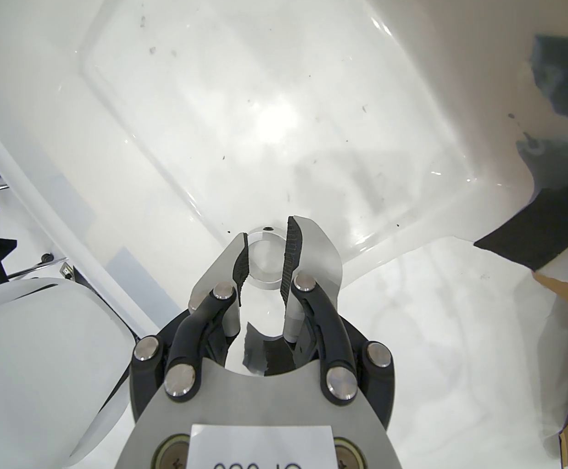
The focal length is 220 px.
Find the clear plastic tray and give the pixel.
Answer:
[273, 86]

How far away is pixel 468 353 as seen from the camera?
18.5 centimetres

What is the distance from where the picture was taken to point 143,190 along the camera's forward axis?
18.8cm

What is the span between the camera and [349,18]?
124mm

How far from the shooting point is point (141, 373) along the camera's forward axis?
6.2 centimetres

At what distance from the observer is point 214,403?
0.05 meters

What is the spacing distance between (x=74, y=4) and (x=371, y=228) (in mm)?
282

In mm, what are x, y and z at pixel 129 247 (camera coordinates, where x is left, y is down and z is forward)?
(160, 14, 213)

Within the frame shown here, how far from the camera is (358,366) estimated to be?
2.80 inches

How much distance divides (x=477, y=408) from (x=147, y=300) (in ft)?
1.14

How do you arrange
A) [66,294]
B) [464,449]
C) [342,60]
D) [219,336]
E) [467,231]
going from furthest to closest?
[66,294] → [464,449] → [467,231] → [342,60] → [219,336]

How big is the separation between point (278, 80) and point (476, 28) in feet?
0.38

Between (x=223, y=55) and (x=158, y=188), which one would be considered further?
(x=158, y=188)

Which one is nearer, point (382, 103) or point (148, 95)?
point (382, 103)

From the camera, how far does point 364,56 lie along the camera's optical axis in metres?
0.13

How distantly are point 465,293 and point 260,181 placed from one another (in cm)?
17.6

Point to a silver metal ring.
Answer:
(262, 275)

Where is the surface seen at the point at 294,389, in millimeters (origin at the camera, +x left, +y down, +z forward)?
(-2, 41, 58)

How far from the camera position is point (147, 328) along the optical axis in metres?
0.25
